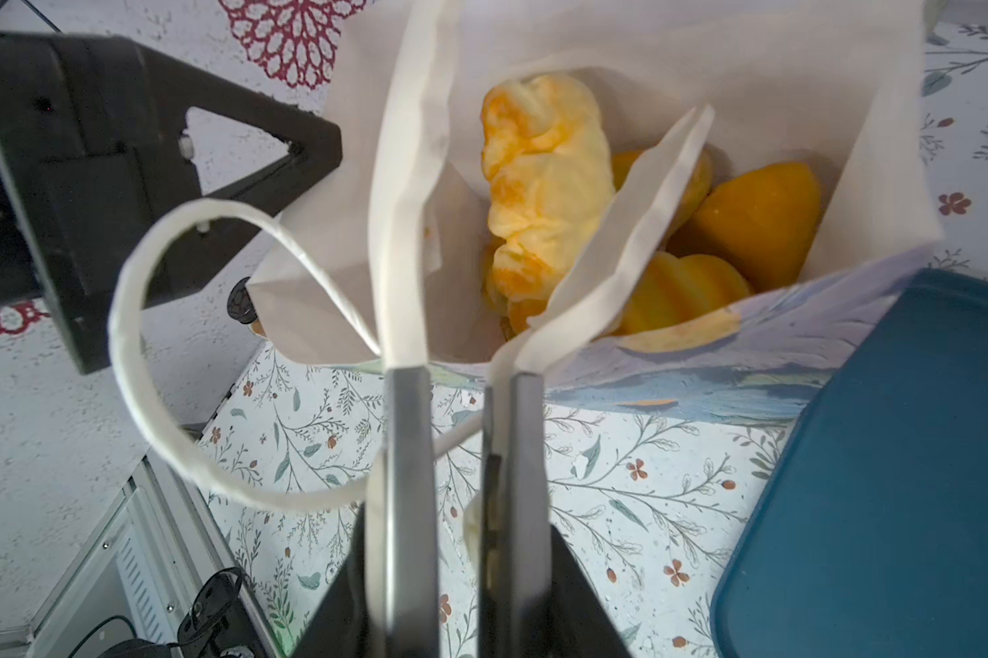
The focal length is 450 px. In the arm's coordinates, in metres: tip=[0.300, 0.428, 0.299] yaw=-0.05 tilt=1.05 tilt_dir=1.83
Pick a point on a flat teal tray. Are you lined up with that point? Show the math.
Flat teal tray: at (936, 494)
Going straight down, the gripper lands at: (644, 551)
Error right in the image: about 0.162 m
Error up in the image: about 0.025 m
Image right, in the arm's axes = (cos(yaw), sin(yaw)) = (cos(-0.05), sin(-0.05)) = (0.999, -0.050)
Image up, in the arm's axes = (-sin(yaw), cos(yaw)) = (0.050, 0.999)
Move = error right * image right + error up * image up = 0.162 * (0.999, -0.050) + 0.025 * (0.050, 0.999) = (0.163, 0.017) m
Target = tip + move = (0.300, 0.428) + (0.163, 0.017) = (0.463, 0.445) m
Distance to move = sqrt(0.163^2 + 0.017^2) = 0.164 m
Lined up (within 0.02 m)? 0.164 >= 0.02, so no
